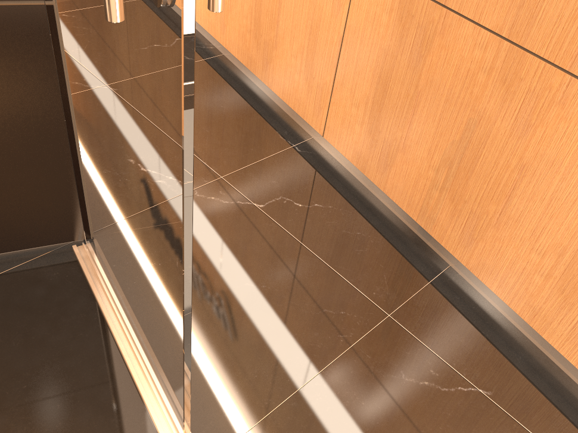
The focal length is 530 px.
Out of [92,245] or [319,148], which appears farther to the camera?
[319,148]

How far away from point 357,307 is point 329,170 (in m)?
0.85

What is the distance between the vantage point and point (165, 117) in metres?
0.84

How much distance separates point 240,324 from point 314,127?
1191mm

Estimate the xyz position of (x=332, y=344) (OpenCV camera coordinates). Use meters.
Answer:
(0.15, 0.44, 1.83)

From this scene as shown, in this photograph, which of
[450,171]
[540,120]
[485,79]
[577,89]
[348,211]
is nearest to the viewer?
[577,89]

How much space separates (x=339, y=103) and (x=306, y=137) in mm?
394

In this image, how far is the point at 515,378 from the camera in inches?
71.8

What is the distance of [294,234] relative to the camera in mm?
2220

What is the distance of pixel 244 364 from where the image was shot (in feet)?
5.67

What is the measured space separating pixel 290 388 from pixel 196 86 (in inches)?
76.8

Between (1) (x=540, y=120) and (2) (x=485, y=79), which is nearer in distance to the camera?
(1) (x=540, y=120)

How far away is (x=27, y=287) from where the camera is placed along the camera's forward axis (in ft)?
6.06

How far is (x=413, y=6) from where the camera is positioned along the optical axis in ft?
6.24

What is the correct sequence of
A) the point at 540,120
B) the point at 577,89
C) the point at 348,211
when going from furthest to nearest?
1. the point at 348,211
2. the point at 540,120
3. the point at 577,89

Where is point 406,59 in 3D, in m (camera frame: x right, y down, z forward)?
(0.45, -0.60, 2.00)

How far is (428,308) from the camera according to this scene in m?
2.01

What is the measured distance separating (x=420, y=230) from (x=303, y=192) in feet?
1.82

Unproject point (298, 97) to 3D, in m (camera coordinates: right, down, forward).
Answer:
(0.05, -0.61, 2.70)

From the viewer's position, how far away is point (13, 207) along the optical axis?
5.80ft

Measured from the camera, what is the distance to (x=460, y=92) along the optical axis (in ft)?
6.03

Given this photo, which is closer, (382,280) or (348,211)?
(382,280)

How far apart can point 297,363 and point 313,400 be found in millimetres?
138
